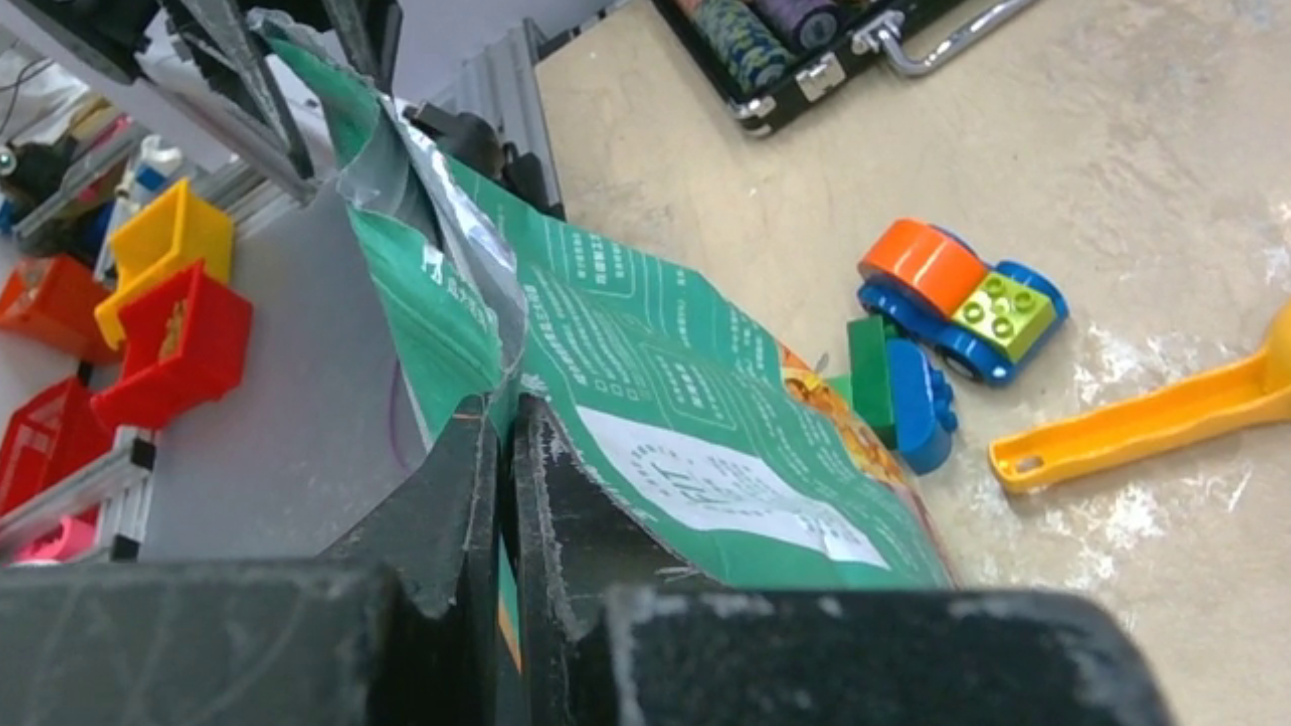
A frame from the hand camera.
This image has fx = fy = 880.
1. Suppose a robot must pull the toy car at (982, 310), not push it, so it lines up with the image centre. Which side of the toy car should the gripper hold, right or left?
Left
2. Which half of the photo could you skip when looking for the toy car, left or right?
Left
